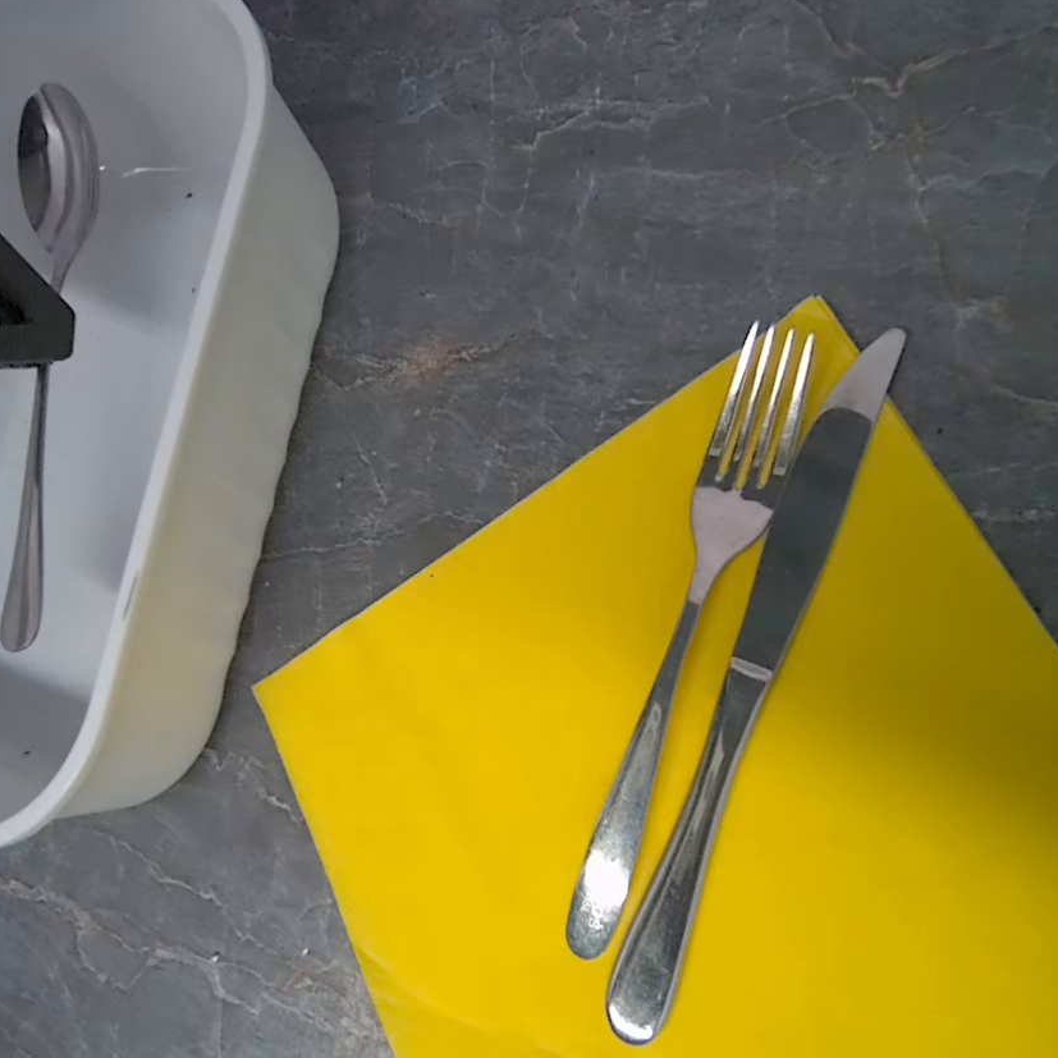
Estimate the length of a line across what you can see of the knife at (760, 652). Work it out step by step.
Real span ≈ 18.4 cm
Edge pixels: (625, 1041), (868, 346)
Apparent span = √((868 − 625)² + (1041 − 346)²) = 736 px
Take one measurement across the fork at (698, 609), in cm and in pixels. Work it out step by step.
Real span ≈ 17.1 cm
Edge pixels: (583, 957), (790, 331)
Apparent span = √((790 − 583)² + (957 − 331)²) = 659 px
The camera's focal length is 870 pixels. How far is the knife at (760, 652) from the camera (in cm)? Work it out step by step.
Depth = focal length × real span / apparent span = 870 × 18.4 / 736 = 21.7 cm
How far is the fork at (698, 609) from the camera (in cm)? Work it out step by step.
Depth = focal length × real span / apparent span = 870 × 17.1 / 659 = 22.6 cm
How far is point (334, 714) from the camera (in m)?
0.27
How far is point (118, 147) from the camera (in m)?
0.33
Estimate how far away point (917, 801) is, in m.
0.21
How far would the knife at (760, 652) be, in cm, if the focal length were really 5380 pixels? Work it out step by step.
Depth = focal length × real span / apparent span = 5380 × 18.4 / 736 = 134.5 cm
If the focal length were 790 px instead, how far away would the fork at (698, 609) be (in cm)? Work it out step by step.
Depth = focal length × real span / apparent span = 790 × 17.1 / 659 = 20.5 cm
